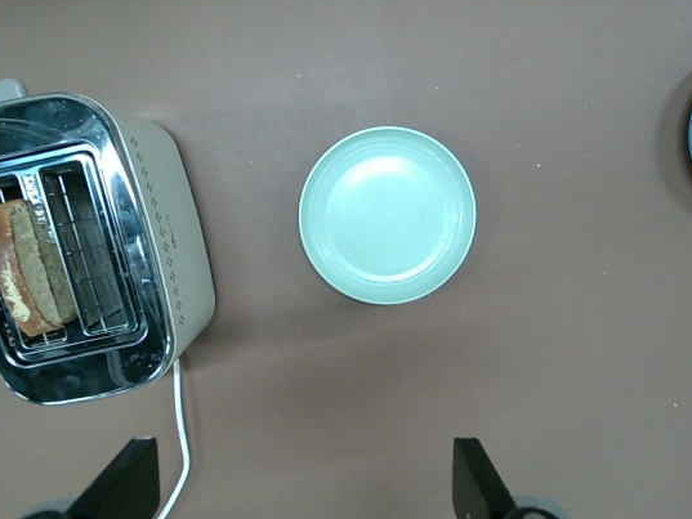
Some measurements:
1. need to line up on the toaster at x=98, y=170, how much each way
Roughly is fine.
Translate 179 mm left and 112 mm up.
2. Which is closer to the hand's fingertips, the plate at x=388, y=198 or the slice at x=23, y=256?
Go with the slice.
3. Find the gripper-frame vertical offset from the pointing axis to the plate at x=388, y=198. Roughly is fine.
Move the gripper 95 mm up.
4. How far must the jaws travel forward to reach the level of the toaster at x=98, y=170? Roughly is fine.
Approximately 235 mm.
